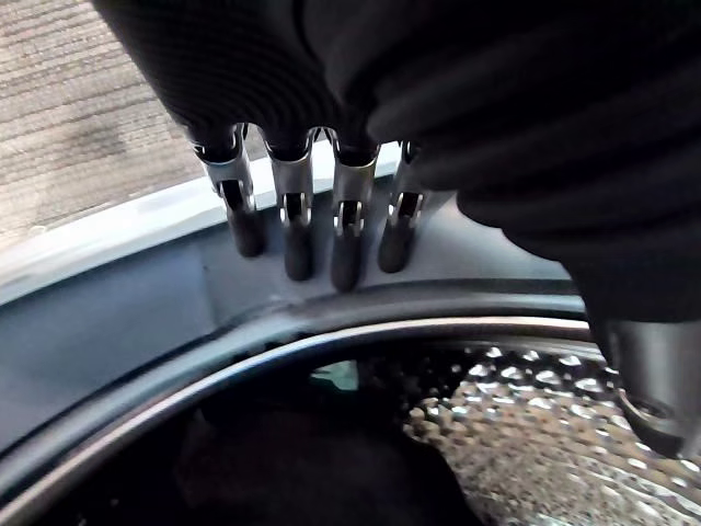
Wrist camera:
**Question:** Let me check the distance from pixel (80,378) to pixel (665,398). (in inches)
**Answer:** roughly 6.1 in

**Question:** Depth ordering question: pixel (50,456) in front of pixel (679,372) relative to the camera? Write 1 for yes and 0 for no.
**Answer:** 0

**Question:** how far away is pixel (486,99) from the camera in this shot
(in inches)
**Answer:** roughly 1.7 in

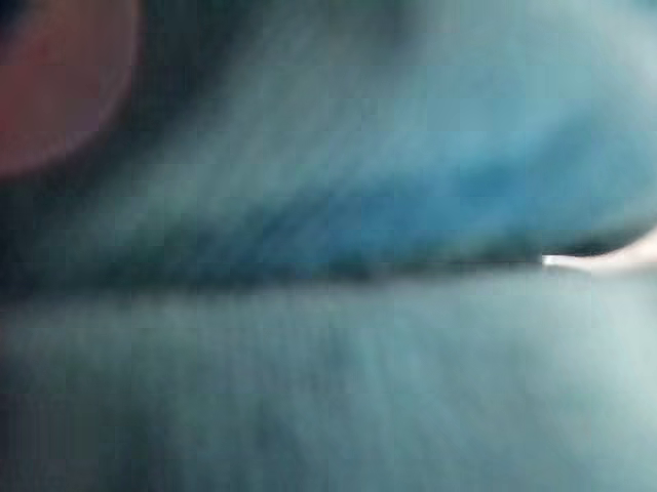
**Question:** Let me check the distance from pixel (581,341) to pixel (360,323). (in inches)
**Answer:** roughly 1.8 in

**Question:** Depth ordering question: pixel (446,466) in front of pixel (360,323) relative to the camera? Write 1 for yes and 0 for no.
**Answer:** 1

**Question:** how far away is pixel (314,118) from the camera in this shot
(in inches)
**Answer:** roughly 2.6 in

